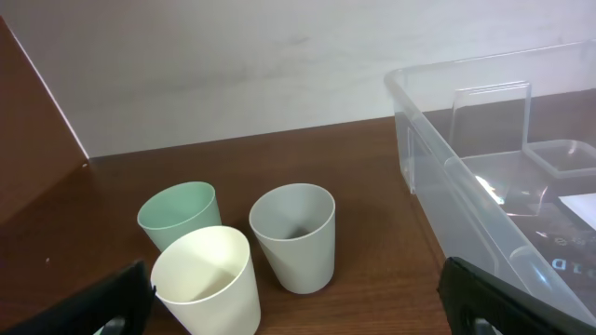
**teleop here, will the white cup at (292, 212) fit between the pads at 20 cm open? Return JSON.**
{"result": true}

